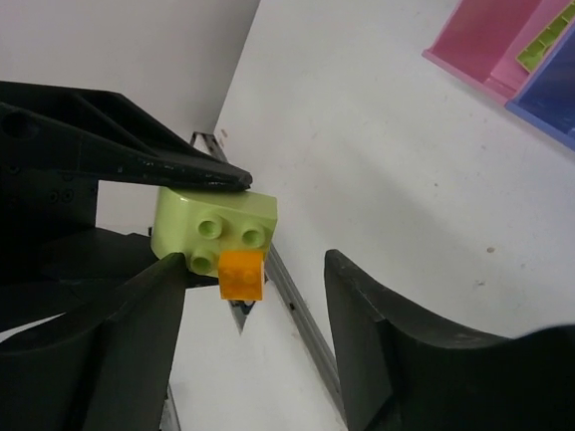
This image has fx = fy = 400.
> What's the distance from my viewpoint to the small orange lego in mm?
144 millimeters.
> Should the TCP slide left or right to align with the blue bin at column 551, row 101?
Right.
> Forward distance along the tool axis, fingertips to the blue bin in mm?
109 millimeters.
